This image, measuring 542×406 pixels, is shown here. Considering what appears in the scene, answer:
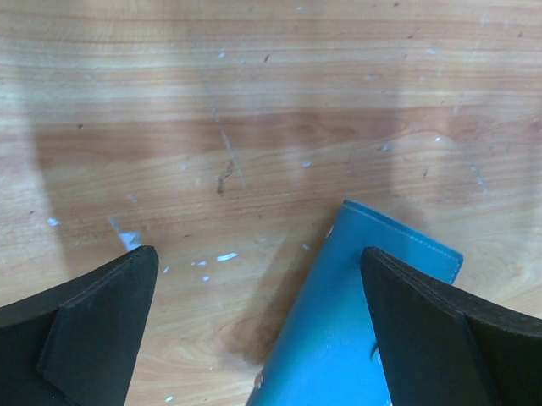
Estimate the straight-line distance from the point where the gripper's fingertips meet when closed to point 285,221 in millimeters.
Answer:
25

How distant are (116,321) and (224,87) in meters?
0.091

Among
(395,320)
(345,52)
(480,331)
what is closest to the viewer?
(480,331)

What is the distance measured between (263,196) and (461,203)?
0.111 meters

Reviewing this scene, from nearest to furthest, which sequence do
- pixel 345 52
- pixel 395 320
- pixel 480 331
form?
pixel 480 331, pixel 395 320, pixel 345 52

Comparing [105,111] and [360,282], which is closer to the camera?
[105,111]

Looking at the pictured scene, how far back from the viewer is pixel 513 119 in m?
0.192

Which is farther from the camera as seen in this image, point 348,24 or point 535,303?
point 535,303

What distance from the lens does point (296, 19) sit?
0.142m

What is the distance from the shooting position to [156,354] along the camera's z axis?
16.6 centimetres

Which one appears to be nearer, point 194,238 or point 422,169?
point 194,238

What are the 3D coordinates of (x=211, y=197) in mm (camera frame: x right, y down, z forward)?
(-25, -2, 152)

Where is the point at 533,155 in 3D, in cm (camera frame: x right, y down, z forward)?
(14.4, -2.6, 20.4)

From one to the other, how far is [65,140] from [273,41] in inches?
3.38

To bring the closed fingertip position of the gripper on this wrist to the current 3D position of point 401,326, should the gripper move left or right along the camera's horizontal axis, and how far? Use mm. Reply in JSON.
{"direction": "right", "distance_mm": 42}

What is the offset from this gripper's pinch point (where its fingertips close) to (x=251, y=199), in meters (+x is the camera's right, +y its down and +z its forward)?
(-0.003, -0.022, 0.009)

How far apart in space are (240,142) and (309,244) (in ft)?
0.197

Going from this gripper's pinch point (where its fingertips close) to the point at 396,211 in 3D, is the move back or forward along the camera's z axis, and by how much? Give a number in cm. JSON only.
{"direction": "forward", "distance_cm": 3.6}

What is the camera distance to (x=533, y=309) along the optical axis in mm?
246

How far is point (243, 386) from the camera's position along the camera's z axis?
0.618 feet

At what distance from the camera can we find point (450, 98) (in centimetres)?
17.5

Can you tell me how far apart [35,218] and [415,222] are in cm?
17.3

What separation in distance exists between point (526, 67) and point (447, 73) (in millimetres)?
48

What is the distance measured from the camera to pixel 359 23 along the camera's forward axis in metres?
0.150

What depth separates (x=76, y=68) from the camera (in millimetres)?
123

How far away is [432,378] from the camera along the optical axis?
84 millimetres

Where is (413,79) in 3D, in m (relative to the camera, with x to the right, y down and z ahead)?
(0.064, -0.055, 0.166)
